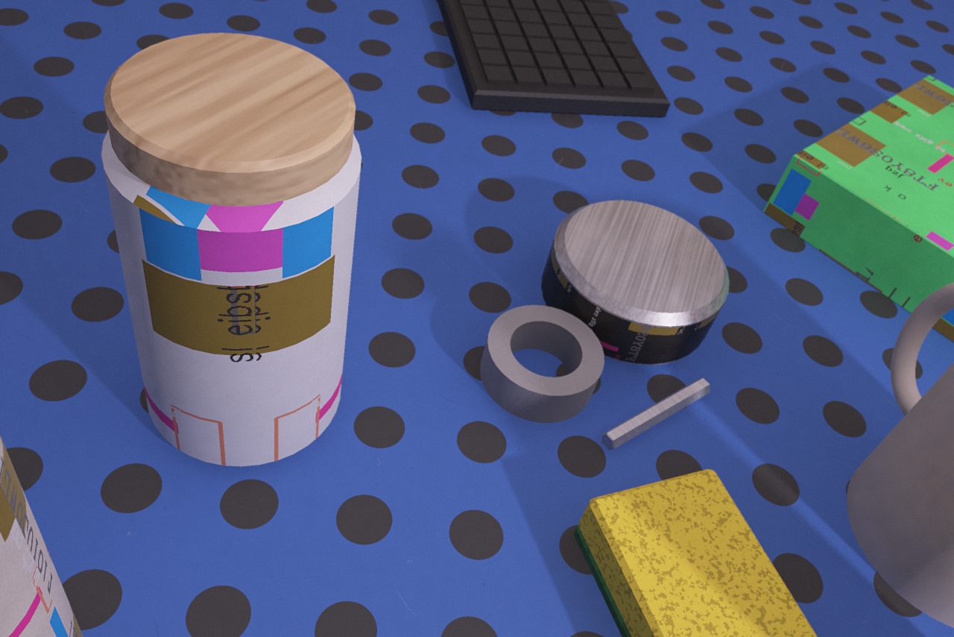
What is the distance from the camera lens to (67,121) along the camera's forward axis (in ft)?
1.433

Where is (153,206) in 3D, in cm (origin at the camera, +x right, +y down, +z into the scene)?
(-8.8, -3.0, 22.6)

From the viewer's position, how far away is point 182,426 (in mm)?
296

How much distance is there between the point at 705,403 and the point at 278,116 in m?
0.237

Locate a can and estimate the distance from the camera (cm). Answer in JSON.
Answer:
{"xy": [636, 280], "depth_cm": 37.5}

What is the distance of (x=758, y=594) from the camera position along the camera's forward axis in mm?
288

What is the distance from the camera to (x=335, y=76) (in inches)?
9.91

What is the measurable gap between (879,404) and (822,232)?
113 millimetres

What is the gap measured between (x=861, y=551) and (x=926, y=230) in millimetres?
184

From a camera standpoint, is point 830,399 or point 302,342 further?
point 830,399

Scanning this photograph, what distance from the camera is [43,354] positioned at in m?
0.335

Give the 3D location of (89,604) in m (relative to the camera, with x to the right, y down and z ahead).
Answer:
(-0.126, 0.093, 0.272)

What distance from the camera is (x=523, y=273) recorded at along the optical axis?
1.371 ft

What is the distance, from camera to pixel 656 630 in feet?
0.898

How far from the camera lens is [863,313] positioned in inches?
17.42

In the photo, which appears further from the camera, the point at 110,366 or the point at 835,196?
the point at 835,196

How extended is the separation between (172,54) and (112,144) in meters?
0.035

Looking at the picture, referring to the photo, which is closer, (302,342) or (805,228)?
(302,342)

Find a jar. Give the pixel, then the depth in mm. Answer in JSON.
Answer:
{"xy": [235, 238], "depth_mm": 229}
